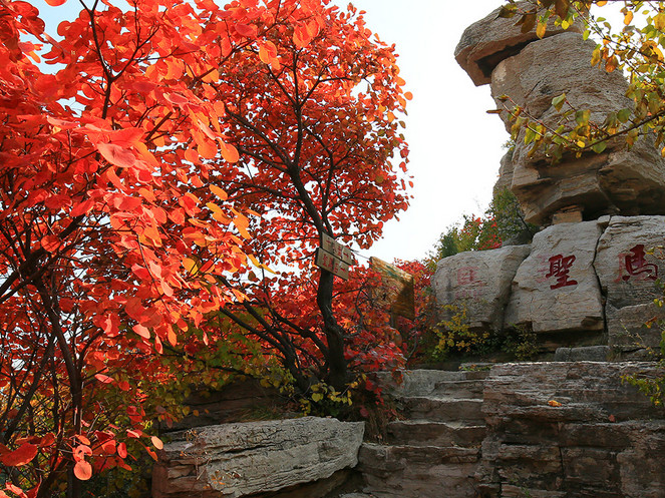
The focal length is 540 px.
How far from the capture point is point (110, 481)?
4.55 m

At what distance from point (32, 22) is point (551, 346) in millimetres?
9672

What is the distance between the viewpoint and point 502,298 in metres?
10.4

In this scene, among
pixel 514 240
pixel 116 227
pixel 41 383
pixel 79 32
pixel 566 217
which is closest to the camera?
pixel 116 227

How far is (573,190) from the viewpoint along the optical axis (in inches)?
405

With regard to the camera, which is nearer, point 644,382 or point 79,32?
point 79,32

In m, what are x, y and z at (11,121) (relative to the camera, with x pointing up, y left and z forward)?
(0.43, 1.07, 1.88)

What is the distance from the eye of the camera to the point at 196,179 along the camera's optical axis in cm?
176

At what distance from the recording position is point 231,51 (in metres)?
2.26

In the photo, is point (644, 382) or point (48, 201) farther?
point (644, 382)

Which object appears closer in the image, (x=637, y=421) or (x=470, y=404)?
(x=637, y=421)

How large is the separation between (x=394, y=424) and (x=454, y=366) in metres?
5.10

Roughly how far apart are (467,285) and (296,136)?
20.6 feet

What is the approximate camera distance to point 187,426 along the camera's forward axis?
569cm

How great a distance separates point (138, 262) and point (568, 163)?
32.6ft

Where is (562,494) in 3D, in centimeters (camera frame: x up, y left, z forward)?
(-183, -171, 386)

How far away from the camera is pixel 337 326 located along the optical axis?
5.45 metres

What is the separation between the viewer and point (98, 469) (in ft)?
8.95

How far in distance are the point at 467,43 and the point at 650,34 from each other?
417 inches

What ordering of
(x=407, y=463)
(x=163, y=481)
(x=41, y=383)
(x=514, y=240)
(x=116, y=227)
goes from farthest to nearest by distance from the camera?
(x=514, y=240) > (x=407, y=463) > (x=163, y=481) > (x=41, y=383) > (x=116, y=227)

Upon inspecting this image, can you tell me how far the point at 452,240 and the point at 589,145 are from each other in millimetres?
11835

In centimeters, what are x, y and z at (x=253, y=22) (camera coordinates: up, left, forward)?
(151, 52, 362)

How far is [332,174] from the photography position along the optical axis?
571cm
